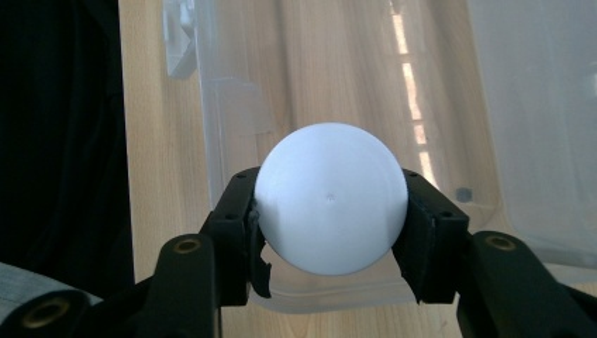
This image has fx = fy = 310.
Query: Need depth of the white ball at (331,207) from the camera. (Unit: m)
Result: 0.082 meters
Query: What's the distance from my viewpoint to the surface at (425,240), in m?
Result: 0.073 meters
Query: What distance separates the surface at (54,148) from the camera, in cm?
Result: 23.3 centimeters
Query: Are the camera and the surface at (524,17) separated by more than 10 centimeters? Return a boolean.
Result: true
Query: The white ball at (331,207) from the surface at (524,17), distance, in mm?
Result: 261 millimeters
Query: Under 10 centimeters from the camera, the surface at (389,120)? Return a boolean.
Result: false
